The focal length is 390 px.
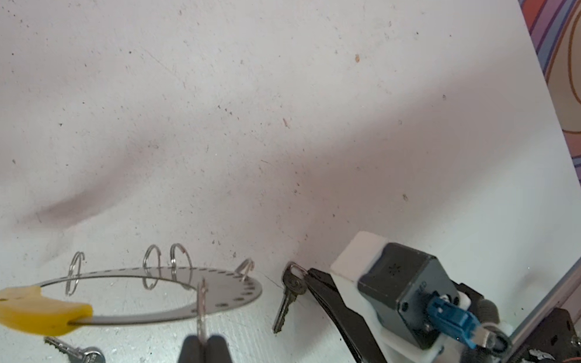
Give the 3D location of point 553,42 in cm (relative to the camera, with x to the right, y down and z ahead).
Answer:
(36.7, -19.2, 64.9)

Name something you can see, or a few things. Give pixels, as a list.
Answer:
- yellow sleeve (32,310)
- keyring (238,295)

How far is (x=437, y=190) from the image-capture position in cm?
45.3

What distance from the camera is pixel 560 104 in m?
0.68

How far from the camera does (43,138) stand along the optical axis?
226 mm

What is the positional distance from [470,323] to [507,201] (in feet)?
1.17

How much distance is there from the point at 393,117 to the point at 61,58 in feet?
1.04

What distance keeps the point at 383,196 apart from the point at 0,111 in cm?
33.3

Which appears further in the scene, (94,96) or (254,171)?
(254,171)

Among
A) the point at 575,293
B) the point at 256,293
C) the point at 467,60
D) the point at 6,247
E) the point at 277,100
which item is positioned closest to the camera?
the point at 6,247

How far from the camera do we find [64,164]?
0.23 m

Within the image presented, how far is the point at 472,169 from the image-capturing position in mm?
490

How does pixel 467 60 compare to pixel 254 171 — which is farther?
pixel 467 60

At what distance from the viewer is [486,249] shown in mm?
492

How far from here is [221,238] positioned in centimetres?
30.1

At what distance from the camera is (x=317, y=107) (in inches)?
14.39

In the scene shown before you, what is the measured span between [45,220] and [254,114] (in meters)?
0.18

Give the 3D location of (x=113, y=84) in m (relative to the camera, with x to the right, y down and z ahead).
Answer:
(-0.125, -0.064, 0.254)
